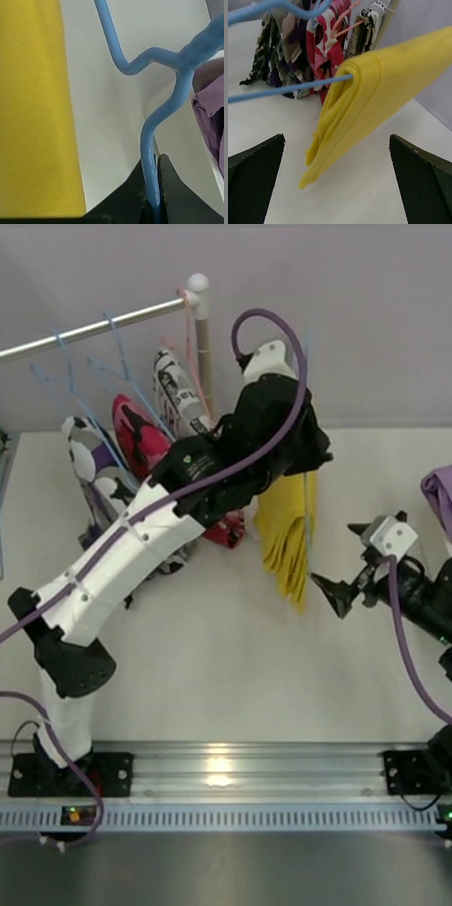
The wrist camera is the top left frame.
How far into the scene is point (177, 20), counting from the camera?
Approx. 684 millimeters
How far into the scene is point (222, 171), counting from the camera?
Approx. 417 millimeters
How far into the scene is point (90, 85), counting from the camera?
Approx. 565 millimeters
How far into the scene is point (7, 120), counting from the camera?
Approx. 207 millimeters
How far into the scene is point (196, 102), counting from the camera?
Approx. 399 millimeters
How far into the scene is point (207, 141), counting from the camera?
Approx. 424 millimeters
